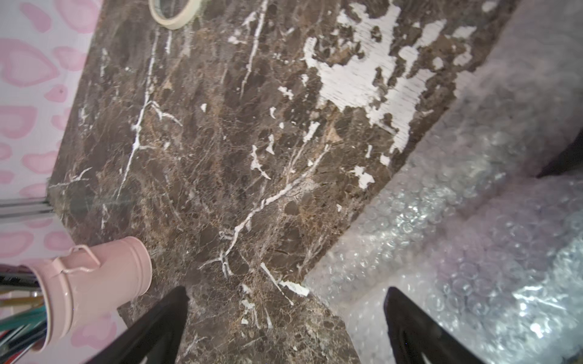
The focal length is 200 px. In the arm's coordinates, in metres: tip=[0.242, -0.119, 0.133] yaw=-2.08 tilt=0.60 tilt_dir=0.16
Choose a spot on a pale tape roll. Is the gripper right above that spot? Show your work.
Pale tape roll: at (177, 21)
Going straight down, the gripper lands at: (331, 232)
Error right in the picture ≈ -0.200 m
Error up in the picture ≈ 0.247 m
Picture right, in the arm's axes = (cos(yaw), sin(yaw)) = (cos(-2.08), sin(-2.08)) = (-0.487, -0.873)
Picture up, in the arm's axes = (-sin(yaw), cos(yaw)) = (0.873, -0.487)
Move = error right × picture right + error up × picture up = -0.200 × (-0.487, -0.873) + 0.247 × (0.873, -0.487) = (0.313, 0.054) m
Target = tip + move = (0.242, -0.119) + (0.313, 0.054) = (0.555, -0.065) m
Length of the move = √(0.313² + 0.054²) = 0.318 m
Lined up (within 0.02 m)? 0.318 ≥ 0.02, so no
